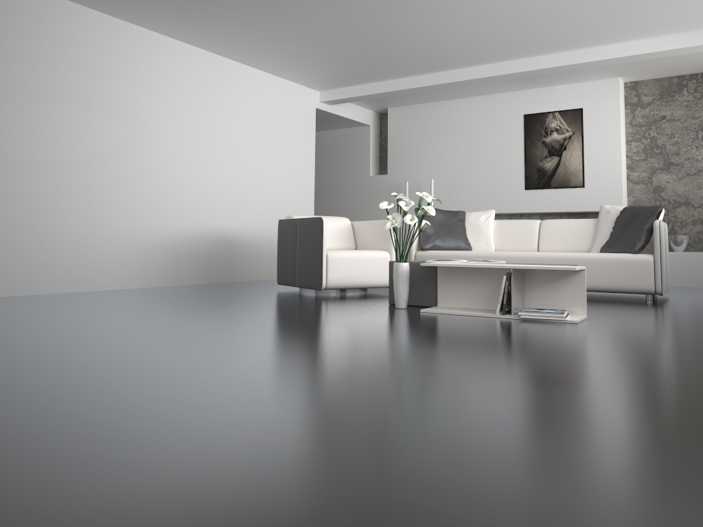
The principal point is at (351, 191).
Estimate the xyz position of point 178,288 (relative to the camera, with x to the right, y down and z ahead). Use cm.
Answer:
(-163, 92, 570)

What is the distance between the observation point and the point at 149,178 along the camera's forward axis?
584 centimetres

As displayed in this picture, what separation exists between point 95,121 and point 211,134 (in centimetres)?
138

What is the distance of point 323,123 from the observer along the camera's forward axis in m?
9.17

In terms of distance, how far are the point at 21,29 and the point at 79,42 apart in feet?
1.65

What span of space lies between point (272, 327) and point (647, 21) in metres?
4.55

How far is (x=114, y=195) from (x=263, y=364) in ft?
12.7

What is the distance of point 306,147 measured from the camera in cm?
794

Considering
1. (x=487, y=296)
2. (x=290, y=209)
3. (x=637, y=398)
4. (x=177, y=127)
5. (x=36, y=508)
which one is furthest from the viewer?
(x=290, y=209)

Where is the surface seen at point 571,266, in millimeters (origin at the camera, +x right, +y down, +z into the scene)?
(1312, 451, 3605)

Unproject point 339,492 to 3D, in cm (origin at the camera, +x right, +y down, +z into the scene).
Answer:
(-2, 53, 106)

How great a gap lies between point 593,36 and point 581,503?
18.7 feet

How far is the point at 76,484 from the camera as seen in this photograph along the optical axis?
3.53ft

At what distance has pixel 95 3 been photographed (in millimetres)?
5257

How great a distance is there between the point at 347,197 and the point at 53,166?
503 cm

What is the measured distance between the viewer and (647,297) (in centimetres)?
497

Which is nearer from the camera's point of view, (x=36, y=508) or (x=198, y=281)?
(x=36, y=508)

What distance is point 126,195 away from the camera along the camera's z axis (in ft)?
18.4

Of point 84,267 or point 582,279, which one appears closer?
point 582,279

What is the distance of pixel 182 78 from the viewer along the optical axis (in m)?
6.23

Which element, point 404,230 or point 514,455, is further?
point 404,230

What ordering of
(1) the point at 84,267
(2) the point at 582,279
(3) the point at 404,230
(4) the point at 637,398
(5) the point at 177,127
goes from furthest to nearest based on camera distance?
(3) the point at 404,230 > (5) the point at 177,127 > (1) the point at 84,267 > (2) the point at 582,279 > (4) the point at 637,398

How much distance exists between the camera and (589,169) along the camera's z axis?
7.48 m
